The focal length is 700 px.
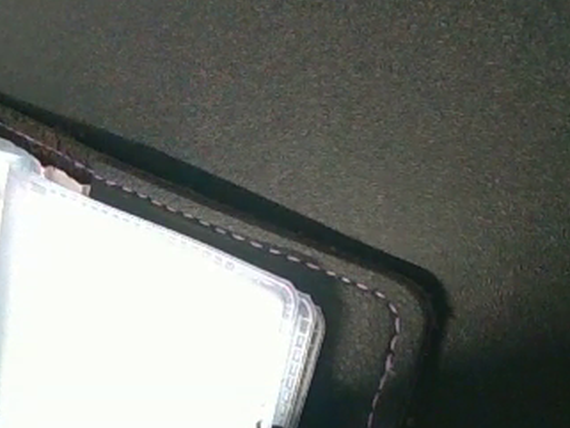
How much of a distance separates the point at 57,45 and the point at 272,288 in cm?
6.1

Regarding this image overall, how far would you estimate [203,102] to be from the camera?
106mm

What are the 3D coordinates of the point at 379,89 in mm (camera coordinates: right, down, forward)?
(12, -16, 91)

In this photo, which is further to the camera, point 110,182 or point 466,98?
point 110,182

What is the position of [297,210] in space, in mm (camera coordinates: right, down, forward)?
(2, 0, 100)

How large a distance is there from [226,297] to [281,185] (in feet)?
0.059

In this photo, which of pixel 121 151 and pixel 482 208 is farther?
pixel 121 151

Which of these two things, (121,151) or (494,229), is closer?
(494,229)

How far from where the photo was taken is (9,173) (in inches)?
4.54

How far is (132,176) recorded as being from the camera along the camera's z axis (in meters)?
0.110

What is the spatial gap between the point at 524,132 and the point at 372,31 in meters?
0.024

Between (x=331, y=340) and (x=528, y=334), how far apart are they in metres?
0.026

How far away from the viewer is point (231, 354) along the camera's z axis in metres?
0.095

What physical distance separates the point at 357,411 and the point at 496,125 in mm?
42

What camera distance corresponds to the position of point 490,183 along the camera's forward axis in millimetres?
84

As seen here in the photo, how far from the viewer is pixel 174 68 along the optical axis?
10.8 cm

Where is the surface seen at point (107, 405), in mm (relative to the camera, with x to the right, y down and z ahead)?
(-28, 30, 109)

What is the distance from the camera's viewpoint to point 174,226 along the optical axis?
0.105 metres

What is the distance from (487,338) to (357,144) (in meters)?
0.030

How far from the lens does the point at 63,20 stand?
0.120 meters

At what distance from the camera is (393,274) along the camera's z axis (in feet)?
0.301
